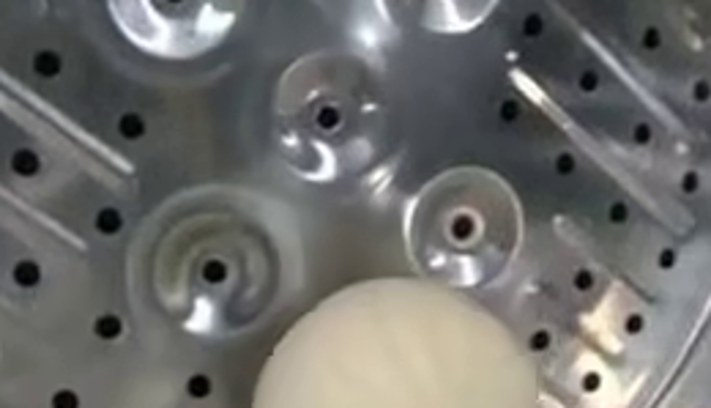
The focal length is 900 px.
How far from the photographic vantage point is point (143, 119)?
23.2cm

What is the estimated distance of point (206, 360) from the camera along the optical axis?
0.24 metres

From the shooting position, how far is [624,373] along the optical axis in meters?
0.28

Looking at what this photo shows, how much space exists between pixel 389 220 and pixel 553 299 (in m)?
0.06

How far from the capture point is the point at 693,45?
27.6 cm

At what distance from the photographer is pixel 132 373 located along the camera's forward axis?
23.9cm

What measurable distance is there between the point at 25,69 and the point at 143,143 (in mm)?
33

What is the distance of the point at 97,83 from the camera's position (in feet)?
0.75

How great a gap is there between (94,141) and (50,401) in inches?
2.73

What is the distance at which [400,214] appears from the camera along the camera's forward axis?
0.25 meters

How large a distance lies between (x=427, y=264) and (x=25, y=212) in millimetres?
109

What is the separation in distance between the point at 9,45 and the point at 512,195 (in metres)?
0.14

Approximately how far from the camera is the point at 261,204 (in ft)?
0.80

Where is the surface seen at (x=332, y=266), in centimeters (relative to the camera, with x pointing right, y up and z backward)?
(-0.6, -1.8, -25.0)

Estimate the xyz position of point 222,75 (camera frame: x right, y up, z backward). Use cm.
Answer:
(-3.4, 3.3, -23.6)

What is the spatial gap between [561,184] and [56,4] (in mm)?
148

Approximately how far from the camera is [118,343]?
9.35 inches

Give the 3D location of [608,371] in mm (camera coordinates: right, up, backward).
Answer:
(80, -53, -280)
